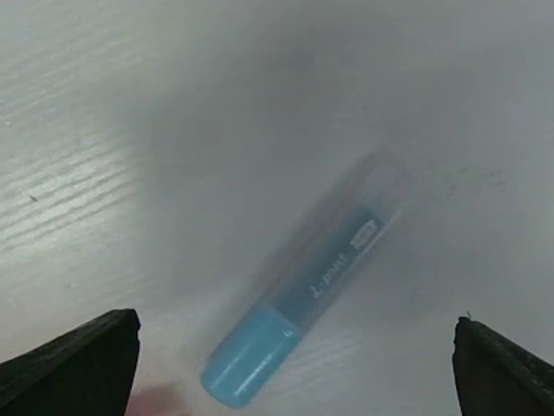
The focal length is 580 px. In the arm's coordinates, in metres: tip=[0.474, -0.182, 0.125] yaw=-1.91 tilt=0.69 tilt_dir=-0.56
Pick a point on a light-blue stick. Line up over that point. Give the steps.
Light-blue stick: pixel (304, 286)
Spot straight below the gripper: (260, 256)
Gap right in the image: about 0.016 m
Gap up in the image: about -0.010 m
Image right, in the arm's axes = (cos(yaw), sin(yaw)) = (cos(-1.91), sin(-1.91)) = (-0.333, -0.943)
Image up, in the arm's axes = (-sin(yaw), cos(yaw)) = (0.943, -0.333)
Move = gap right * image right + gap up * image up = 0.016 * (-0.333, -0.943) + (-0.010) * (0.943, -0.333) = (-0.015, -0.012) m
Goal = tip + move = (0.474, -0.182) + (-0.015, -0.012) = (0.459, -0.194) m
Length of the move = sqrt((-0.015)^2 + (-0.012)^2) = 0.019 m
Lined up before moving (within 0.02 m)? 0.019 < 0.02, so yes
